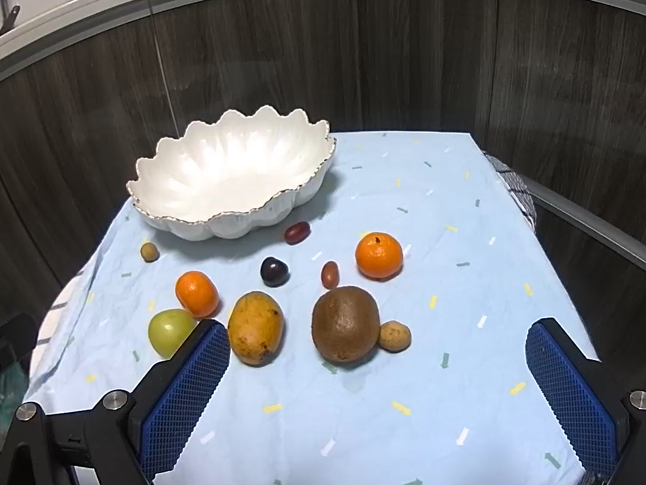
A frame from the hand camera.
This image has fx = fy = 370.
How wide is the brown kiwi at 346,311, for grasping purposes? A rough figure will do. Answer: approximately 5 cm
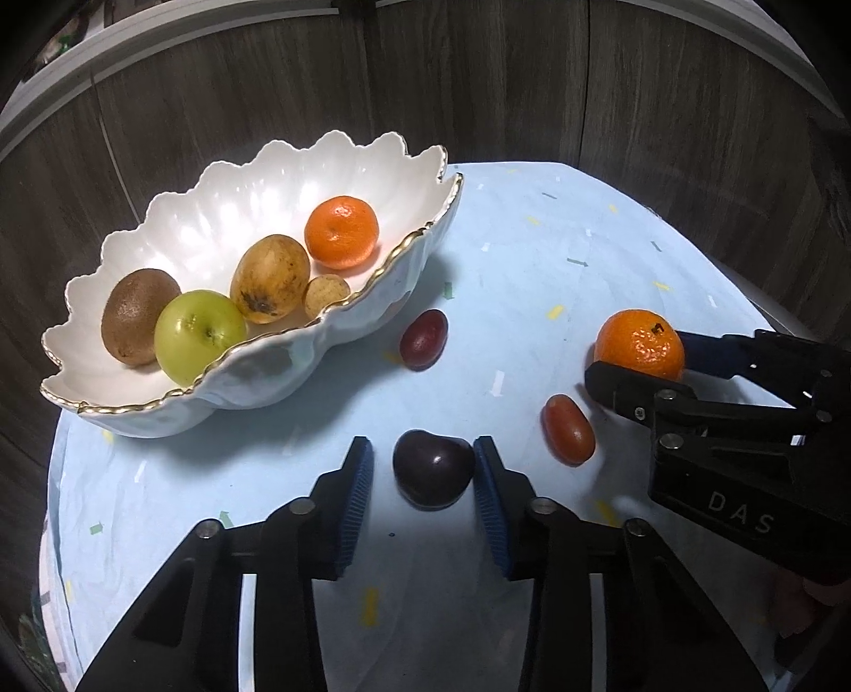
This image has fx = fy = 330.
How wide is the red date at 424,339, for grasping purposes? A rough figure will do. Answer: approximately 2 cm
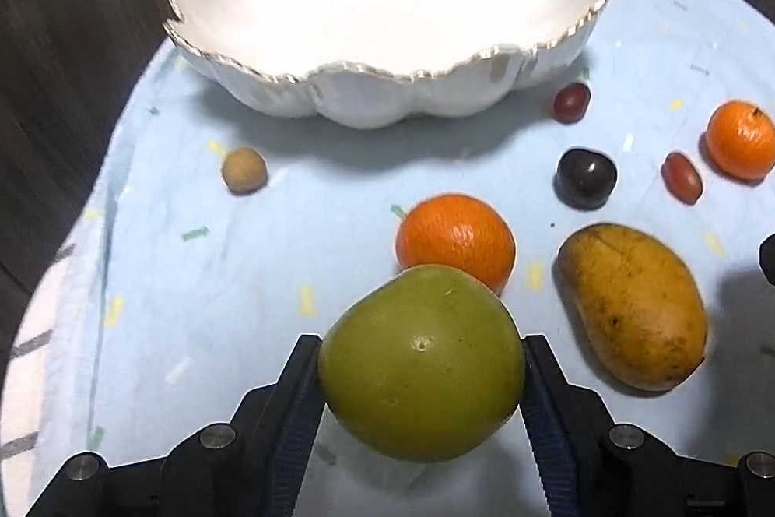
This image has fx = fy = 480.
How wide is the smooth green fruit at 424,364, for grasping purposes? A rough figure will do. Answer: approximately 4 cm
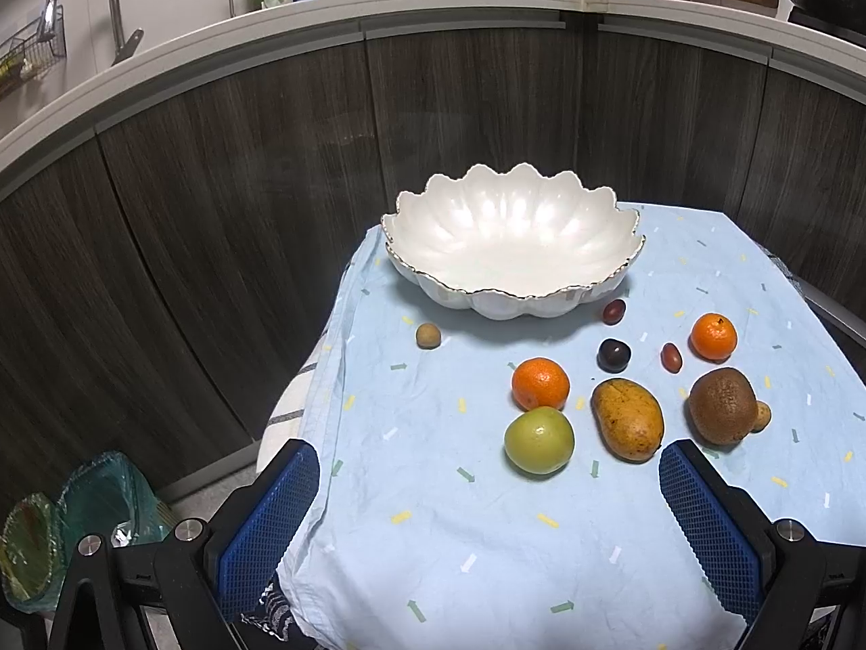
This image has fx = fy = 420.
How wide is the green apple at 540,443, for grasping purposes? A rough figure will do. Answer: approximately 5 cm
